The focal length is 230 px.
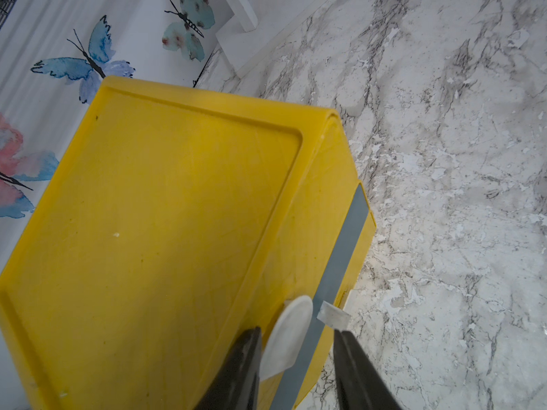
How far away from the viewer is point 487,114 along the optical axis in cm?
25.2

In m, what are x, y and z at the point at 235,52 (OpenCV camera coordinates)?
(-0.075, -0.292, 0.484)

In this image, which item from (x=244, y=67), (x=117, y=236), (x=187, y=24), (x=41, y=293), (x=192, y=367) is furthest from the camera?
(x=187, y=24)

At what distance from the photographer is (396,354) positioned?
0.772ft

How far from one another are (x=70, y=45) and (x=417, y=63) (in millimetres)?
535

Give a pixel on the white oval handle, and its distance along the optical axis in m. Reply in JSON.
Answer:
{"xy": [293, 316], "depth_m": 0.105}

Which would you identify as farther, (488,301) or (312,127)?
(488,301)

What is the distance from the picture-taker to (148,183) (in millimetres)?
139

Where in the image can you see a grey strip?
[347,248]

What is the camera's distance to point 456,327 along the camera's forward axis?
21.7 cm

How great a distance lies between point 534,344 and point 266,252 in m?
0.279

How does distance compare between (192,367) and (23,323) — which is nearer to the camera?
(192,367)

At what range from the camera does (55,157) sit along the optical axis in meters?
0.430

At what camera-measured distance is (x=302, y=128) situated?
0.318ft

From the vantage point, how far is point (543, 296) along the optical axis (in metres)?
0.191

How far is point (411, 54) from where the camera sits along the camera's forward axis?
31.8 centimetres

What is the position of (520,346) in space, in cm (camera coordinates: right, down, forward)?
(23.0, 12.3, 19.0)

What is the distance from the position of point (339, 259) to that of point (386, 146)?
207 millimetres

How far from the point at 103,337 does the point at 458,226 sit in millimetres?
315
